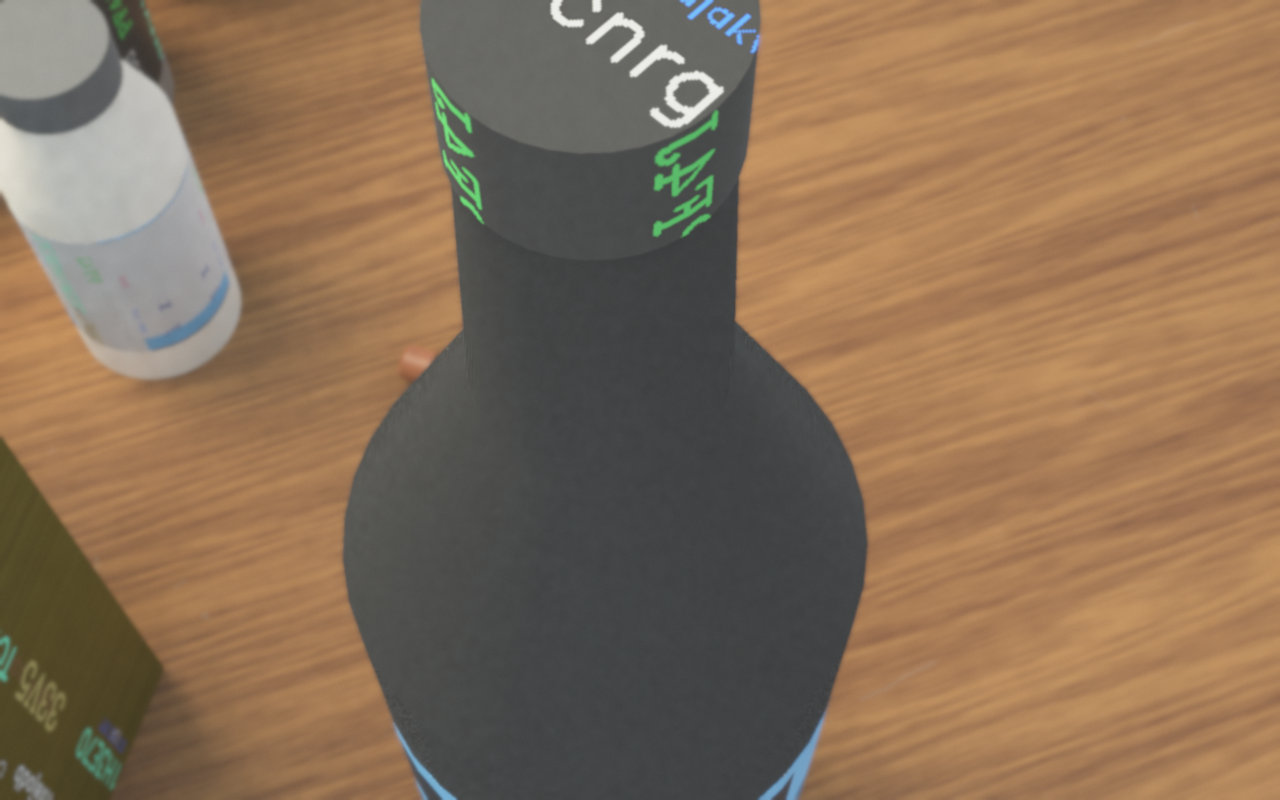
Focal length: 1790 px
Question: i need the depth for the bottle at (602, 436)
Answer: 0.197 metres

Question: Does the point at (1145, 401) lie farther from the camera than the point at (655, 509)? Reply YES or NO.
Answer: YES

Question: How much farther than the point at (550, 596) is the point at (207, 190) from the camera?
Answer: 0.289 metres

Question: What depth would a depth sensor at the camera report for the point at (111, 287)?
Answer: 0.438 metres

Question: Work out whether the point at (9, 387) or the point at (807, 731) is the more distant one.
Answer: the point at (9, 387)

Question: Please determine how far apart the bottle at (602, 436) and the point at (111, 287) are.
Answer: 0.274 metres

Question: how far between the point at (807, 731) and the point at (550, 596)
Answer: 0.068 metres

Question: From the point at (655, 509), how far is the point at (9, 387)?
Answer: 0.318 metres

